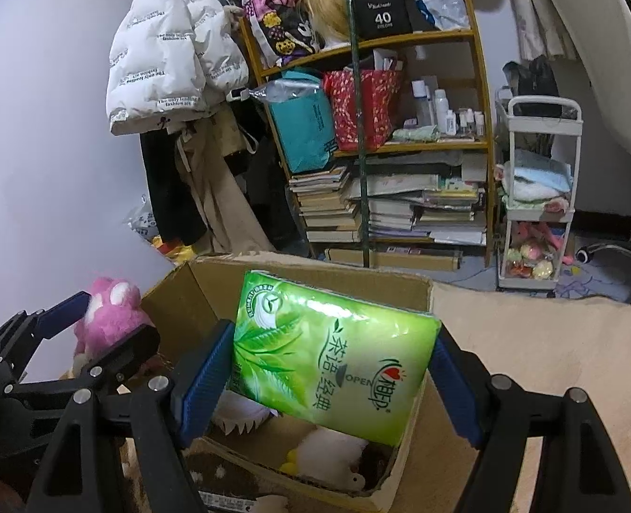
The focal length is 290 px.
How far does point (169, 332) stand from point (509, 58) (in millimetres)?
1166

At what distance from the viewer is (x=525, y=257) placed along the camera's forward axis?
0.722 m

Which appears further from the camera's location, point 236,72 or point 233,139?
point 233,139

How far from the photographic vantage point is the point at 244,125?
101.5 centimetres

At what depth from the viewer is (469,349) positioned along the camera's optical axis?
0.794 ft

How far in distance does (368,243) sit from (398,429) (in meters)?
0.958

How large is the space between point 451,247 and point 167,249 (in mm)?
1079

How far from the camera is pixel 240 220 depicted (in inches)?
42.48

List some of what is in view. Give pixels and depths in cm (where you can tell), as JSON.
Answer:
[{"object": "white plush", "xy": [327, 453]}, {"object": "green tissue pack", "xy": [331, 358], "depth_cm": 9.5}]

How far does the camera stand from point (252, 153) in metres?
1.054

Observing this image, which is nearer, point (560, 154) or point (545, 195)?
point (545, 195)

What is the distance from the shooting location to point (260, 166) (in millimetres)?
1094

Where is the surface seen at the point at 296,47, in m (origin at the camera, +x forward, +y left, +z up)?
(0.741, 0.067, 0.652)

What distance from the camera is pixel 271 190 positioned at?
1141mm

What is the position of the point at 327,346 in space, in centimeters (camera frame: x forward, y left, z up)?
(9.6, -0.4, -3.0)

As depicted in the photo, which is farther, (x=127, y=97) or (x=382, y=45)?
(x=382, y=45)

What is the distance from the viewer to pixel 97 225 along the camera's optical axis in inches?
36.73

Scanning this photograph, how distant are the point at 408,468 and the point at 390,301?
136 mm
